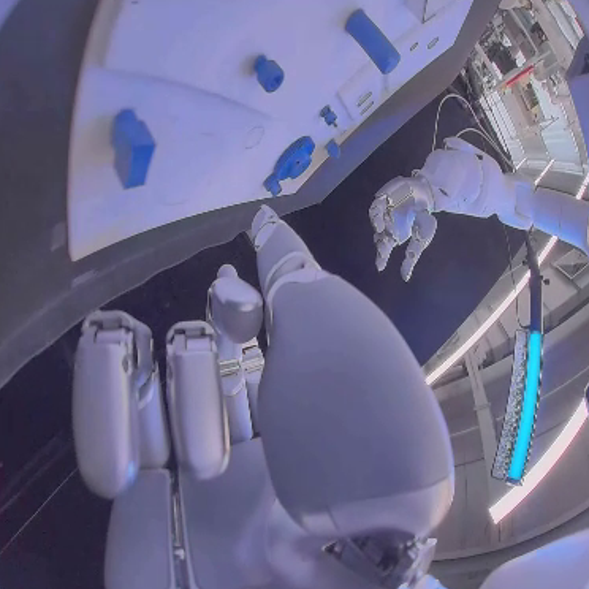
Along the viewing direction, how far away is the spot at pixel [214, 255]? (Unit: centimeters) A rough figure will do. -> 39 cm.
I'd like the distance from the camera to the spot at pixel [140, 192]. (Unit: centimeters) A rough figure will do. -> 12 cm.
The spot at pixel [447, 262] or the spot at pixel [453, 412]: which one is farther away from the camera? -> The spot at pixel [453, 412].
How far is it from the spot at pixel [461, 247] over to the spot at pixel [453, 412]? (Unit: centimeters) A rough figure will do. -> 229 cm.
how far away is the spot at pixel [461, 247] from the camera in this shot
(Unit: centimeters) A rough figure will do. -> 111 cm.
